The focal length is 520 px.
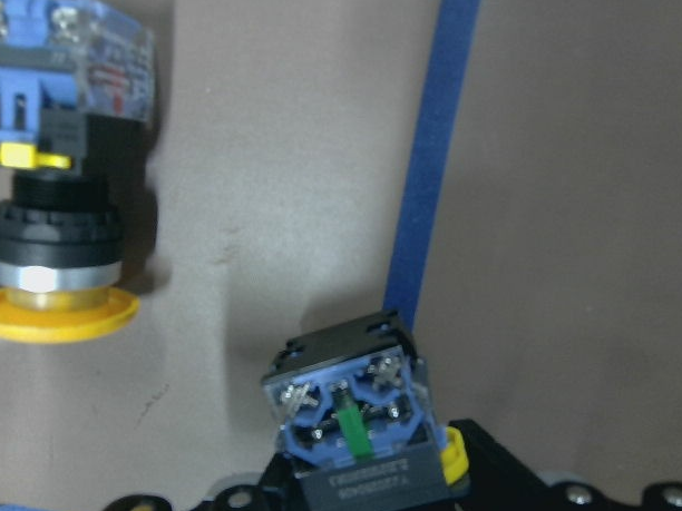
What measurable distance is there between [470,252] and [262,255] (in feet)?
0.195

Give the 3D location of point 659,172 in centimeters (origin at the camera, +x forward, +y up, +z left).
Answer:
(14.0, 2.3, -8.7)

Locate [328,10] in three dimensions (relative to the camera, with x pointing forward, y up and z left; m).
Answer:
(0.136, 0.064, 0.003)

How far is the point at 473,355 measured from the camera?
0.500ft

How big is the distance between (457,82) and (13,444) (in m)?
0.174

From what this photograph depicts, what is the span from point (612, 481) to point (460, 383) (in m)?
0.058

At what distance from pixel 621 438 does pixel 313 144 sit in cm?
12.7

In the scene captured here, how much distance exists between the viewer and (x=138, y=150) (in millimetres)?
144

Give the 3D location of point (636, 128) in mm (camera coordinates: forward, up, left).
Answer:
(138, 34, -79)

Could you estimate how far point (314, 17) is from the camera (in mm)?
136

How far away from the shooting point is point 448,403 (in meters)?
0.156

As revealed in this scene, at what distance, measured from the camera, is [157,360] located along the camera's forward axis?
15.6 centimetres

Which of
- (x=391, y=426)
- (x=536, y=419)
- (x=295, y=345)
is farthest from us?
(x=536, y=419)

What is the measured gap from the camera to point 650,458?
157 mm

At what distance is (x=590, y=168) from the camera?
5.55 inches

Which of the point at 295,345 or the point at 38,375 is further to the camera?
the point at 38,375

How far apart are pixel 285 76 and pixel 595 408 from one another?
0.432ft

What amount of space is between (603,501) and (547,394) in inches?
2.12

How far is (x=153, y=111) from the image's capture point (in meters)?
0.142

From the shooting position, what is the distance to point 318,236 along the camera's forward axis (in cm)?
14.7

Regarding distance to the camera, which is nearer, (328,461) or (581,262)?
(328,461)

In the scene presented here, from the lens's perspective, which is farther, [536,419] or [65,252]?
[536,419]

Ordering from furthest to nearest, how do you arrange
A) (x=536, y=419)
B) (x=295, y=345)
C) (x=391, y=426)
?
(x=536, y=419)
(x=295, y=345)
(x=391, y=426)
